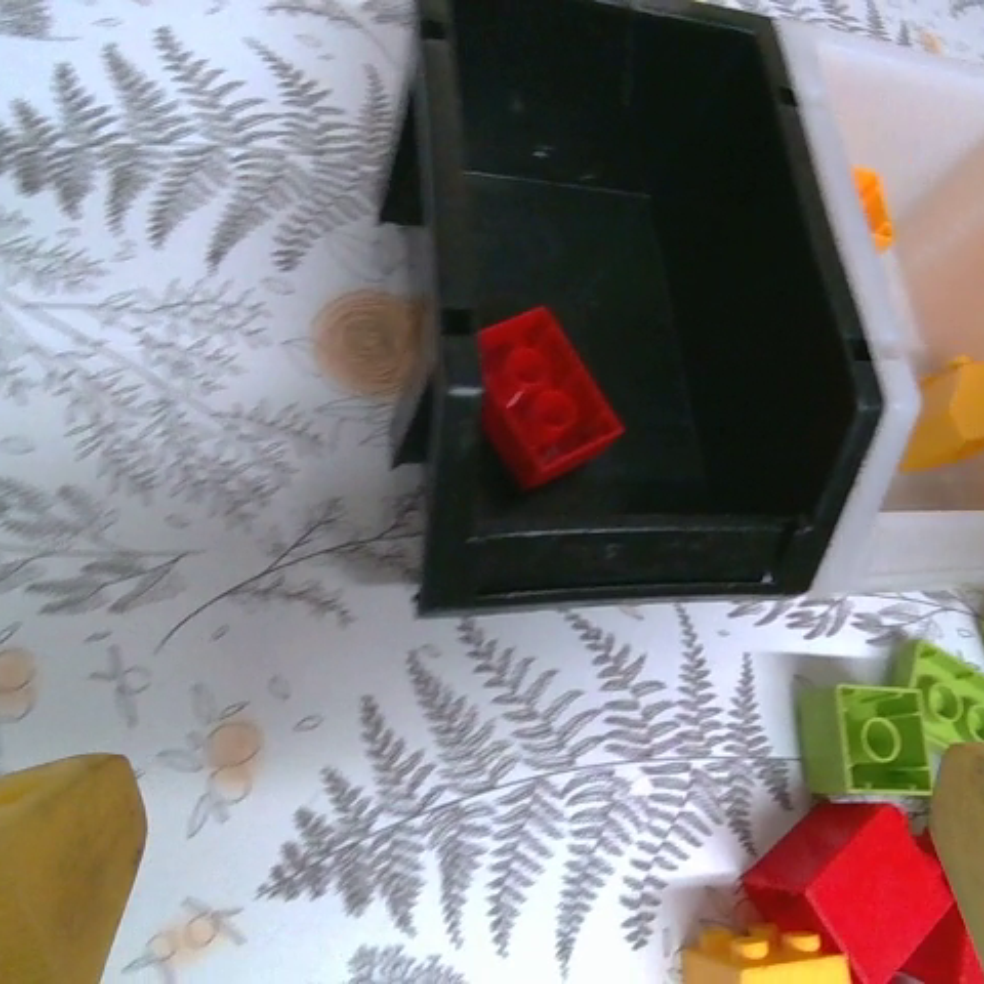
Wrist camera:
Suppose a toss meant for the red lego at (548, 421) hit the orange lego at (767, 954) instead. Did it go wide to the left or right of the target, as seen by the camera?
right
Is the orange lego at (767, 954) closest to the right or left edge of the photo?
right
